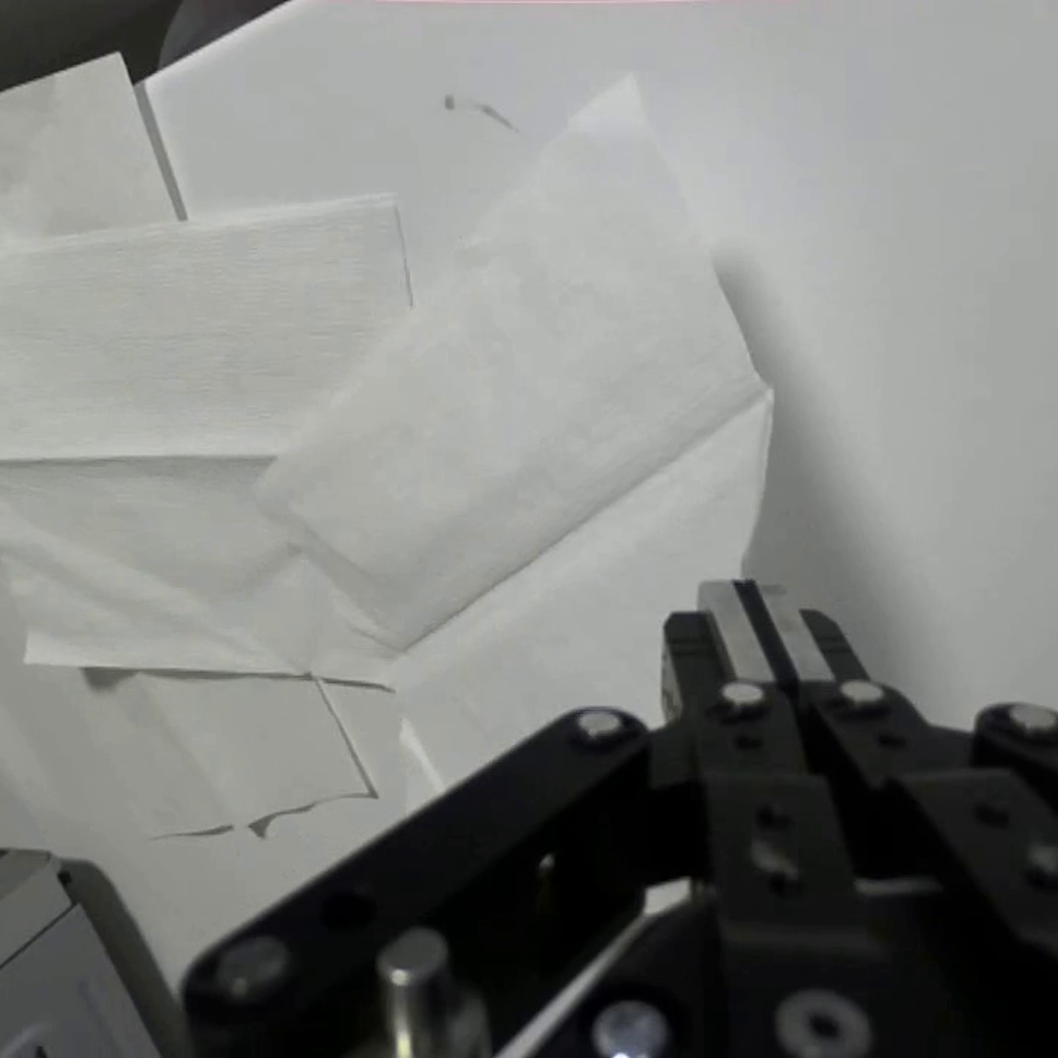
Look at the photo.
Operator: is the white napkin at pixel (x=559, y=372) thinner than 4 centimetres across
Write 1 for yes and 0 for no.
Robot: 0
